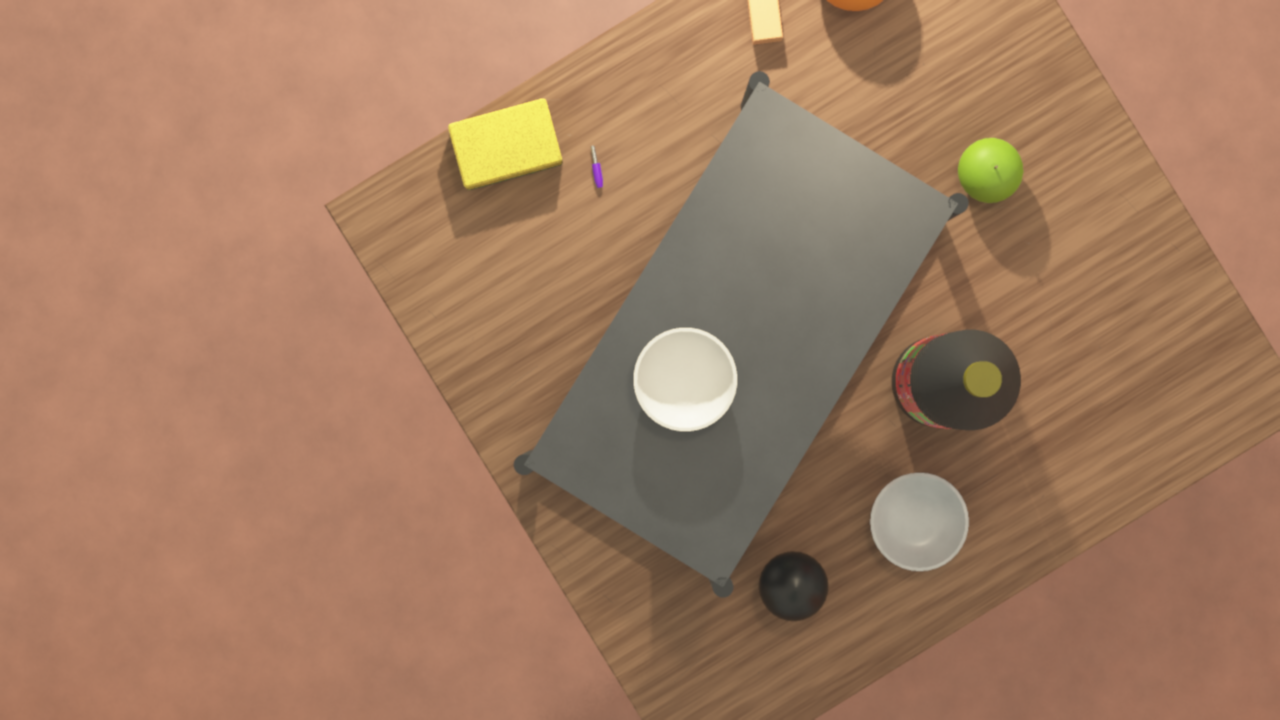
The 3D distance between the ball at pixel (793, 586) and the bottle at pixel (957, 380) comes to 0.31m.
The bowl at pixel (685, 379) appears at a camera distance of 2.10m.
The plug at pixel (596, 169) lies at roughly 2.27m from the camera.
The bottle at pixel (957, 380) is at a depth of 2.00m.
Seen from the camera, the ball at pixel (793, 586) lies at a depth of 2.21m.
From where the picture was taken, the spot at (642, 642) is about 2.27m away.
